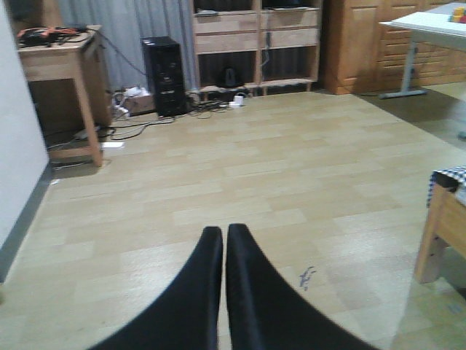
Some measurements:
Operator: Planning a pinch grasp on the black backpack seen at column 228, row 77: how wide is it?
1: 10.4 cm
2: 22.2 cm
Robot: 2
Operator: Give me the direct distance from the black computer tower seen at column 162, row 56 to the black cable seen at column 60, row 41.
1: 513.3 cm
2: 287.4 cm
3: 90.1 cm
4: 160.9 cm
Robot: 3
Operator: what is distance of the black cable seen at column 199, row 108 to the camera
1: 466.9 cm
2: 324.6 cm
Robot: 2
